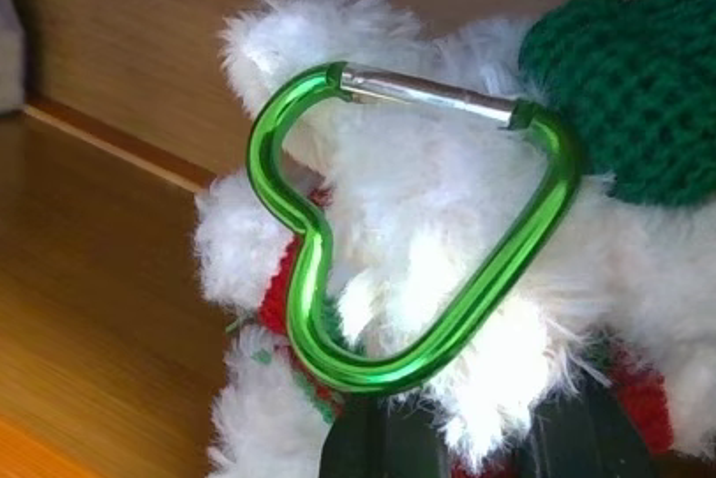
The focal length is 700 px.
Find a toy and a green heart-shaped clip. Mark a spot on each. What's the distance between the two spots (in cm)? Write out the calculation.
Toy: pixel (669, 272), depth ≈ 8.7 cm
Green heart-shaped clip: pixel (346, 371), depth ≈ 8.0 cm
Gap across the image ≈ 4.1 cm
Depth gap = 8.7 - 8.0 = 0.7 cm
Straight-line distance = √(gap across the image² + depth gap²) = √(4.1² + 0.7²) = 4.2 cm
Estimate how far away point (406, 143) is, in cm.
8.8
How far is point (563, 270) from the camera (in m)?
0.08
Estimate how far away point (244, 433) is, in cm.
12.0
